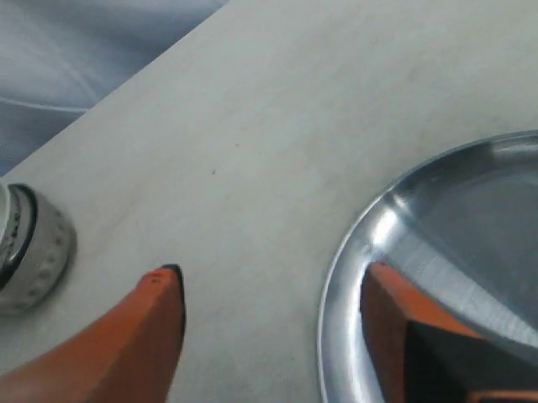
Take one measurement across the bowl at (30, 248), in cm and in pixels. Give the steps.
Real size ≈ 10.6 cm
Opposite edges: (37, 192), (37, 305)
Size in pixels = 305 - 192 = 113 px
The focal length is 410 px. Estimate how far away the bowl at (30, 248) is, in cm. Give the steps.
Distance from the camera = focal length × real size / size in pixels = 410 × 10.6 / 113 = 38.5 cm
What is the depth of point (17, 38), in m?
0.53
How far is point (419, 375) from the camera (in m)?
0.08
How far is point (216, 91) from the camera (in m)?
0.45
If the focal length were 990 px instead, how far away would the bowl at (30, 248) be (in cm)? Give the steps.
Distance from the camera = focal length × real size / size in pixels = 990 × 10.6 / 113 = 92.9 cm
